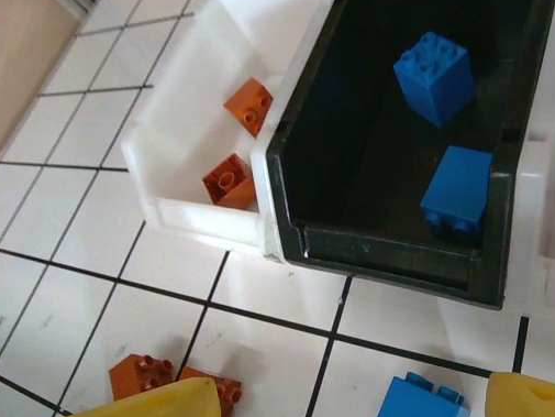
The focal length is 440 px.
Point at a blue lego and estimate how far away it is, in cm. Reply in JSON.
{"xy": [434, 75], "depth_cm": 24.7}
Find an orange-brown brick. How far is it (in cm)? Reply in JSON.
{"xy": [248, 105], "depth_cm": 32.0}
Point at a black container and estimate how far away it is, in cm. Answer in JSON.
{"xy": [354, 157], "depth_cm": 28.0}
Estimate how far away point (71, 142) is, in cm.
46.7
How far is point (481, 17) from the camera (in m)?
0.250
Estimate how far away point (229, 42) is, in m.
0.330
